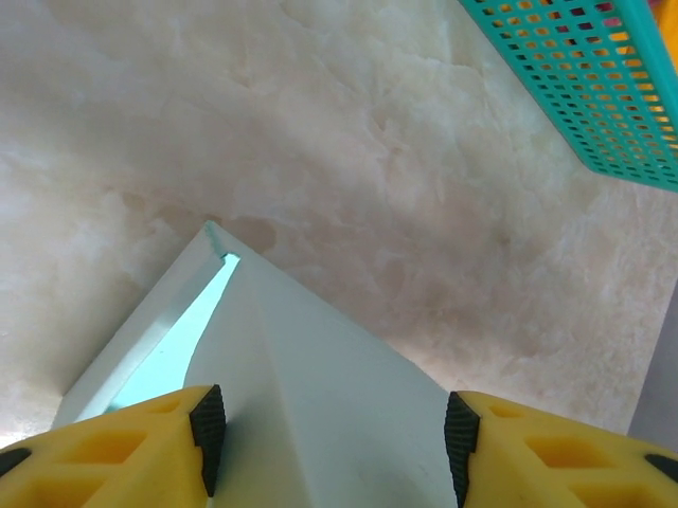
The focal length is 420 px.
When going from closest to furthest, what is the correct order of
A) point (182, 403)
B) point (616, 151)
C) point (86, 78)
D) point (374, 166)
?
point (182, 403), point (86, 78), point (374, 166), point (616, 151)

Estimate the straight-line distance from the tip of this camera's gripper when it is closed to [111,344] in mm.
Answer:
129

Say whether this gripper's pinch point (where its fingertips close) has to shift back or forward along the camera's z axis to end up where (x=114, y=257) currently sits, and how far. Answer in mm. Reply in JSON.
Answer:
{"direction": "forward", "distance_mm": 86}

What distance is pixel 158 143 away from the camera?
0.183 m

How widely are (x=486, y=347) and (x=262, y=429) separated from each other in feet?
0.938

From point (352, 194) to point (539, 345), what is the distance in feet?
0.841

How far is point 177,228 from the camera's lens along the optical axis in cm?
19.3

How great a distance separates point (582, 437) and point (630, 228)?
48.1 cm

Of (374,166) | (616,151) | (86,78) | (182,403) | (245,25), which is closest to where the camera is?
(182,403)

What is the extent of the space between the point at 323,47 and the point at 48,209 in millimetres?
153

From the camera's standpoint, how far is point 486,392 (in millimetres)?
347

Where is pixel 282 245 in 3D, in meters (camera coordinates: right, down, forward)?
(-0.026, -0.007, 0.223)

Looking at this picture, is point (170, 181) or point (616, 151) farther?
point (616, 151)

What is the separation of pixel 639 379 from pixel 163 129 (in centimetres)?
62.1

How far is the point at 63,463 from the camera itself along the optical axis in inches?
2.40

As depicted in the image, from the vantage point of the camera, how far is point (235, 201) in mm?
206

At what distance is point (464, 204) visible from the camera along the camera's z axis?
0.298 metres

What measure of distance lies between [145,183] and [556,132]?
325 mm

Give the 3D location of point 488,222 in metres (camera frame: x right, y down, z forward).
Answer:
(0.119, -0.026, 0.316)

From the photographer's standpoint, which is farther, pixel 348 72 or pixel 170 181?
pixel 348 72

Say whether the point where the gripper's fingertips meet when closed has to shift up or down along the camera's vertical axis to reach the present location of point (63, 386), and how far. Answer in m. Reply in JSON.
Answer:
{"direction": "down", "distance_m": 0.021}

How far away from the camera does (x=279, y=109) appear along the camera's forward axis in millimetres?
211

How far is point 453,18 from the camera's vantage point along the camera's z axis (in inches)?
10.47

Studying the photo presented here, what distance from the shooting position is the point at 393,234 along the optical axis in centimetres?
26.5

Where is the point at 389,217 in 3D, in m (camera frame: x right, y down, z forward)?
(0.036, -0.025, 0.261)

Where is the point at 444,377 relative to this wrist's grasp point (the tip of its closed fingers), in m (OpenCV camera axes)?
(0.084, 0.056, 0.220)

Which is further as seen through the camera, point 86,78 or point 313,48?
point 313,48
